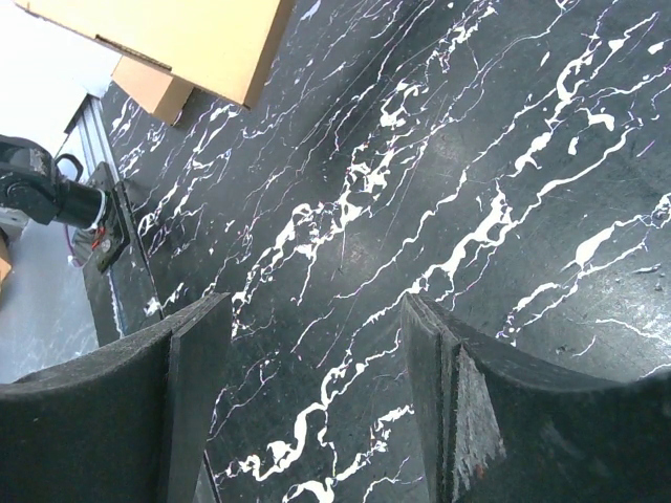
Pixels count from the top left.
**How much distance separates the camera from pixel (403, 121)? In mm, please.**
Somewhere near 328 millimetres.

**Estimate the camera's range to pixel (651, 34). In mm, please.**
239 millimetres or so.

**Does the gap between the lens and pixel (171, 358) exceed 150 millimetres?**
No

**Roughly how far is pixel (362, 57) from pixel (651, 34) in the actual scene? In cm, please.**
About 21.6 centimetres apart.

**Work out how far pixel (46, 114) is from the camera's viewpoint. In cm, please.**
It's roughly 76.1 centimetres from the lens.

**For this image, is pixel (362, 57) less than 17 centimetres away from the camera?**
No

